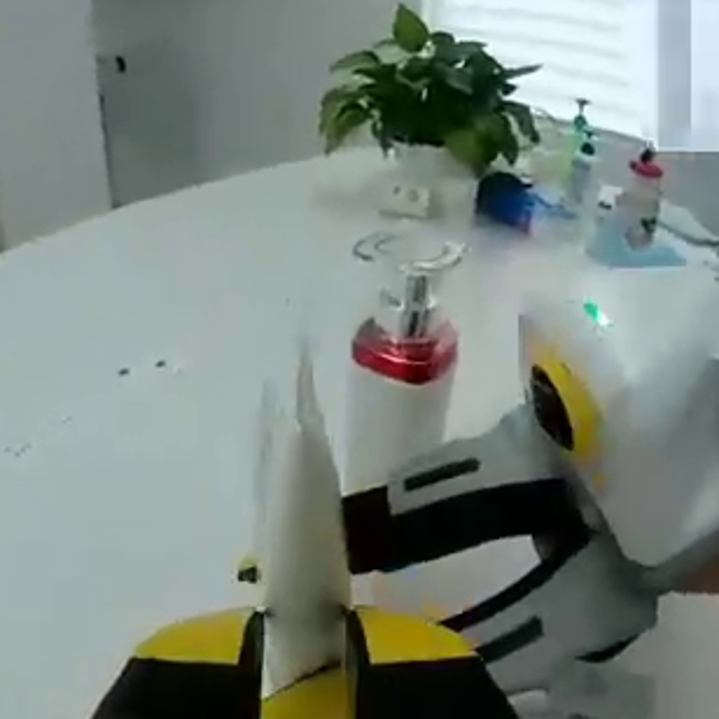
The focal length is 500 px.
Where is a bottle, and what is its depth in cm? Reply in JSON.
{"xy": [402, 370], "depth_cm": 18.9}
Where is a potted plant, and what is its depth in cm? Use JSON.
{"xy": [428, 94], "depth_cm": 67.8}
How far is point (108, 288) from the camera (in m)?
0.579
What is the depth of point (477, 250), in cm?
66.3
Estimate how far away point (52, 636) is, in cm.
21.3
